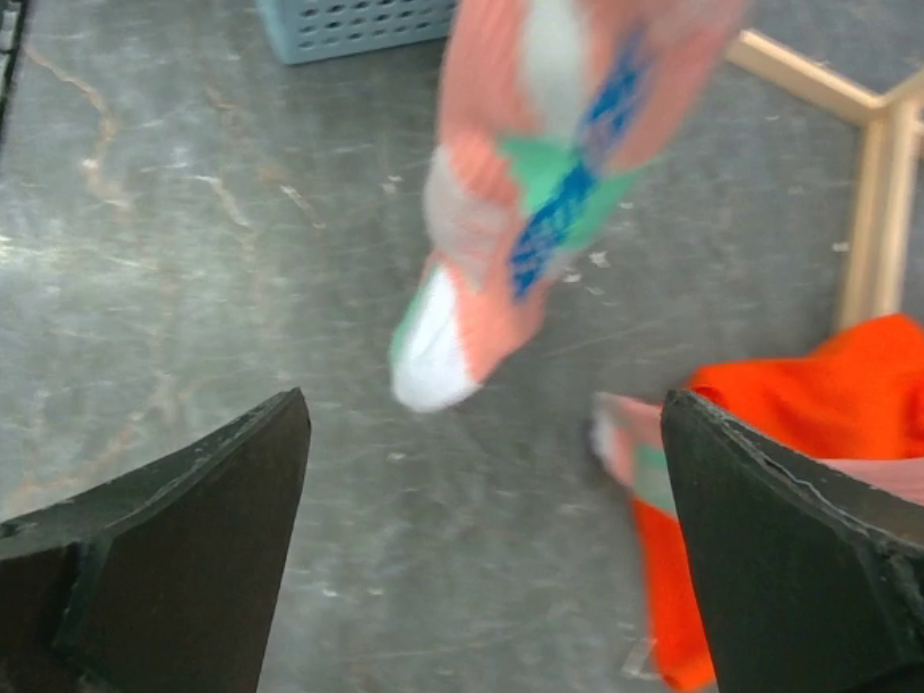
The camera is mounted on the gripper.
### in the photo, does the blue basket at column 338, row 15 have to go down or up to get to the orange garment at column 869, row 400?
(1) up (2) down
2

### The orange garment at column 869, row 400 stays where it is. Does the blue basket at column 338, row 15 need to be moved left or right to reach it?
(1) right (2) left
1

